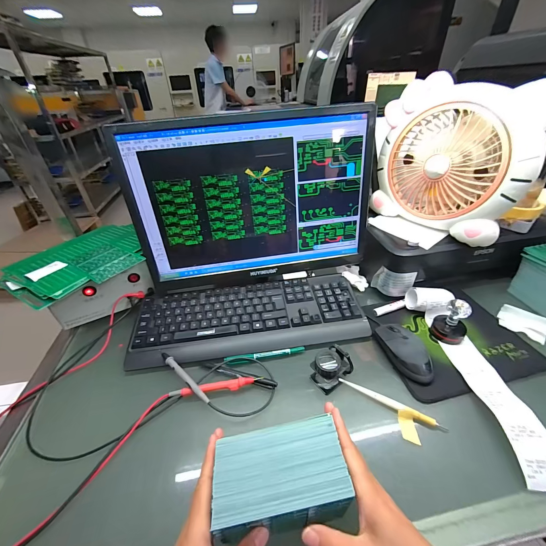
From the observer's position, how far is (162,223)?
0.472 meters

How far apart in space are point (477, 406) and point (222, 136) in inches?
21.95

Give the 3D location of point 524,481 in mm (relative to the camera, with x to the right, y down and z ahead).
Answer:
(292, 241, 301)

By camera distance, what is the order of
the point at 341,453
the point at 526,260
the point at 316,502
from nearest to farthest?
the point at 316,502 → the point at 341,453 → the point at 526,260

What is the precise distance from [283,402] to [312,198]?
358 mm

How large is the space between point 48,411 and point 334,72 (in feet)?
8.752

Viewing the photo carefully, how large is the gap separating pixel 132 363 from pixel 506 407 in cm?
57.2

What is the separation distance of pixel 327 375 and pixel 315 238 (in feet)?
0.872

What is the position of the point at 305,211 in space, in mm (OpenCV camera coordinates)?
(62, -118, 501)

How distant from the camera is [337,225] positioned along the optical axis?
524 mm

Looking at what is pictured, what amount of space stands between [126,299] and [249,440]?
1.356 ft

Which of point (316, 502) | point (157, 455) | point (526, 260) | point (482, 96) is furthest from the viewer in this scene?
point (526, 260)

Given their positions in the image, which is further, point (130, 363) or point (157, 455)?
point (130, 363)

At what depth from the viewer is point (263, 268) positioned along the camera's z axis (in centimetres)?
54.6

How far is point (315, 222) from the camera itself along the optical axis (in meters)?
0.514

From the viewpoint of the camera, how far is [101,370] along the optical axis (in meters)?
0.449

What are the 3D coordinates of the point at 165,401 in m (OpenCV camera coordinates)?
(-0.164, 0.196, 0.397)

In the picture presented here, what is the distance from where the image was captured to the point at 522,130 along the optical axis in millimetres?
389

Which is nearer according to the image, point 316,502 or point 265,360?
point 316,502

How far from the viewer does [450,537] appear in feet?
0.905

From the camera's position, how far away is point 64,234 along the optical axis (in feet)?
1.882

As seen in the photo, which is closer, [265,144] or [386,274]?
[386,274]

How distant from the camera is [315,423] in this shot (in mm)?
287
